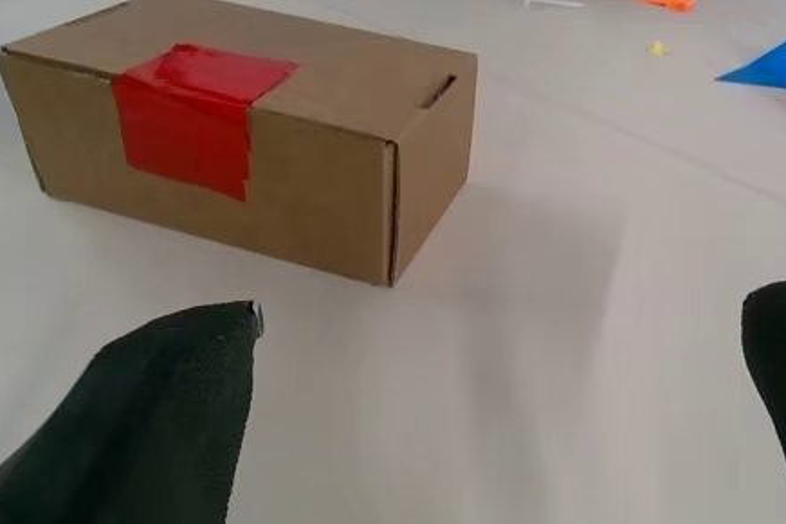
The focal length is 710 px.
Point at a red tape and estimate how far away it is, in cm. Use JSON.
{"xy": [184, 103], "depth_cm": 22.8}
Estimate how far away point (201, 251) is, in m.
0.267
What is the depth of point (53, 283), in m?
0.245
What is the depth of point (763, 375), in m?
0.095
